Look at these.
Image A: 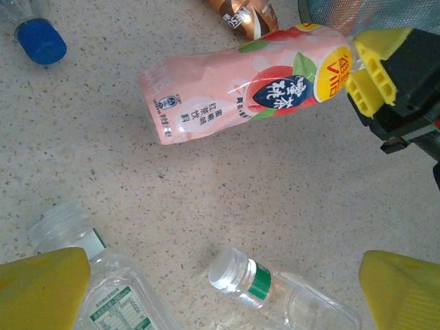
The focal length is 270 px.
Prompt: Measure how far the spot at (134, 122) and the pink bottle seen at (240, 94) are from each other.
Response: 12.8cm

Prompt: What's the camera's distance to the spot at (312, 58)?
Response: 20.4cm

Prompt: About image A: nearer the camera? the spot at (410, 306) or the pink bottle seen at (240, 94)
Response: The spot at (410, 306)

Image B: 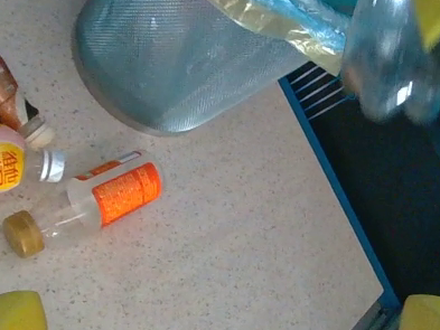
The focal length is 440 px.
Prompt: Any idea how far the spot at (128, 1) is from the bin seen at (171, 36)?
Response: 5.7cm

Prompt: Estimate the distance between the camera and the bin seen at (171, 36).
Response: 40.6cm

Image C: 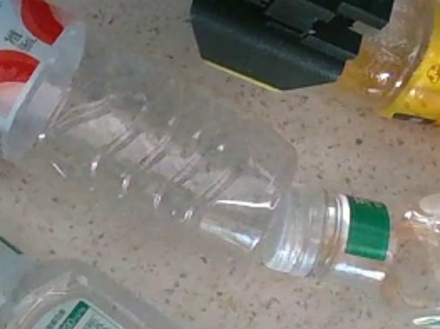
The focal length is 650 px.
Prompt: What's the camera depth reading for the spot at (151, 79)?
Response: 28.1cm

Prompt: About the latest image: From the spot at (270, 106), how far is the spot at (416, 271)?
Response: 11.2cm

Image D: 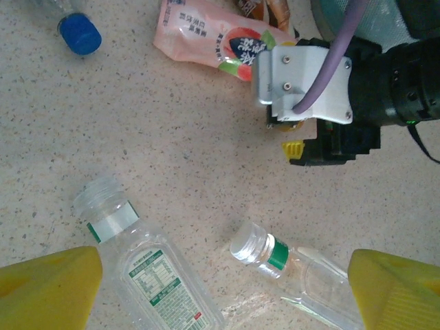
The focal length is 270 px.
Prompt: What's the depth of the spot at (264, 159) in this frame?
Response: 34.0cm

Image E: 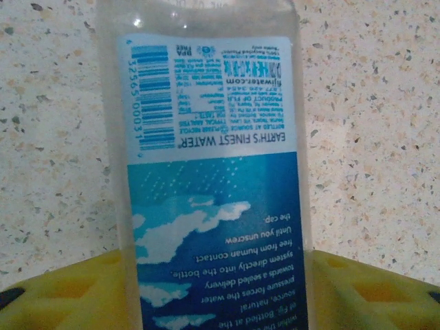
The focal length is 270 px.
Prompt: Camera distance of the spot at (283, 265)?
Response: 6.4cm

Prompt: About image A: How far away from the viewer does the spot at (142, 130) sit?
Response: 28.1cm

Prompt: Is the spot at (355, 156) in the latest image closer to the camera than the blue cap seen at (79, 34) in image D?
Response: Yes

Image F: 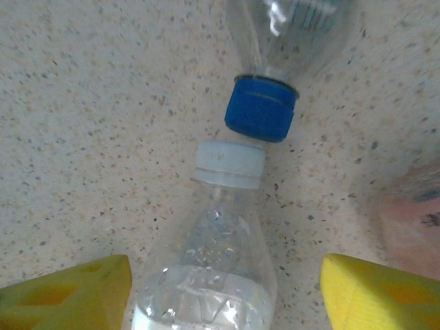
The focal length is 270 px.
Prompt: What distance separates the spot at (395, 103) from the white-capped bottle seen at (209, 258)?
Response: 12.6cm

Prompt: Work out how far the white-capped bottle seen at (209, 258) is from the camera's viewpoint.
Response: 11.1cm

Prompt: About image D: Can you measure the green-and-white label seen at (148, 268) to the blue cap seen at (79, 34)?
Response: 21.1cm

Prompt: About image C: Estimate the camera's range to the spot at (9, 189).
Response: 29.5cm

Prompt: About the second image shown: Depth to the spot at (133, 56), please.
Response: 44.5cm

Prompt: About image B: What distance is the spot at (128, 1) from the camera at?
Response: 41.5cm

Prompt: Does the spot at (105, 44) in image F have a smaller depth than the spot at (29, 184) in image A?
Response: Yes

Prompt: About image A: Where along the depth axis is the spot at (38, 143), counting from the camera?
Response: 23.6cm

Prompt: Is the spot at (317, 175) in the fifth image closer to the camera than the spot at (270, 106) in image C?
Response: Yes

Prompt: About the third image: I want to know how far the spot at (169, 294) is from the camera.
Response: 29.8cm

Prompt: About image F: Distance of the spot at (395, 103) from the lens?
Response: 14.3cm

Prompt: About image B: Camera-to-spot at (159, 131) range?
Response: 54.3cm

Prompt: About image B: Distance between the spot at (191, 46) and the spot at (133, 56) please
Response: 7.3cm

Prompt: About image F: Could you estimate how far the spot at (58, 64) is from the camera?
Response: 17.9cm

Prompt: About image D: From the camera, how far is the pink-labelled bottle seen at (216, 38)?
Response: 28.6cm

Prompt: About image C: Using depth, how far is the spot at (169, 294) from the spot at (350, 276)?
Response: 8.1cm

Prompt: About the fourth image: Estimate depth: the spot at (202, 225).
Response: 29.0cm

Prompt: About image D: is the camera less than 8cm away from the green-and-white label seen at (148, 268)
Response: No

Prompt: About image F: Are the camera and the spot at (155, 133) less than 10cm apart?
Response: No

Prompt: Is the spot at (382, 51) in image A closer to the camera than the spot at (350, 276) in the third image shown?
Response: Yes

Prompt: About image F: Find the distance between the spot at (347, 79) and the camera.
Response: 14.7cm

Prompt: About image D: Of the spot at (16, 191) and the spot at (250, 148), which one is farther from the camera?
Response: The spot at (250, 148)

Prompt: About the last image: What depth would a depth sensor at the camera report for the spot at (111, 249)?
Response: 17.2cm

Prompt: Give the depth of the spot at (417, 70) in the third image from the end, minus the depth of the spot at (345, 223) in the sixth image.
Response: 2.6cm

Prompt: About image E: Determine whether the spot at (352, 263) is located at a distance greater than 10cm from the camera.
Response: No

